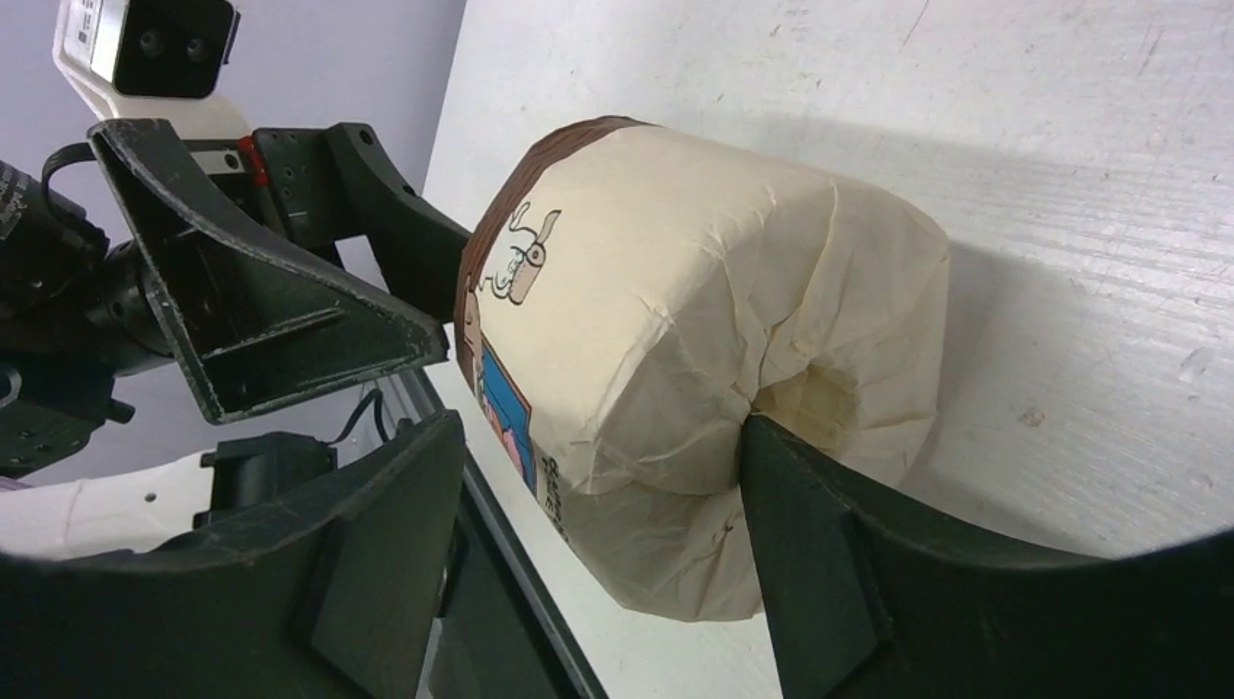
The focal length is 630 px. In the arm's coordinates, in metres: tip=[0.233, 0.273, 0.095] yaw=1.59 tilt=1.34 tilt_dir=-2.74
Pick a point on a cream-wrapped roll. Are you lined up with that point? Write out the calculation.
Cream-wrapped roll: at (705, 283)
Going straight down, the gripper lands at: (599, 426)
Error right in the picture: about 0.040 m
Error up in the picture: about 0.023 m
Picture right, in the arm's axes = (cos(yaw), sin(yaw)) = (cos(1.59), sin(1.59)) = (-0.019, 1.000)
Picture up, in the arm's axes = (-sin(yaw), cos(yaw)) = (-1.000, -0.019)
Move = error right * picture right + error up * picture up = 0.040 * (-0.019, 1.000) + 0.023 * (-1.000, -0.019) = (-0.024, 0.040) m
Target = tip + move = (0.233, 0.273) + (-0.024, 0.040) = (0.209, 0.313) m
Length of the move = sqrt((-0.024)^2 + 0.040^2) = 0.047 m
Lined up (within 0.02 m)? 0.047 >= 0.02, so no
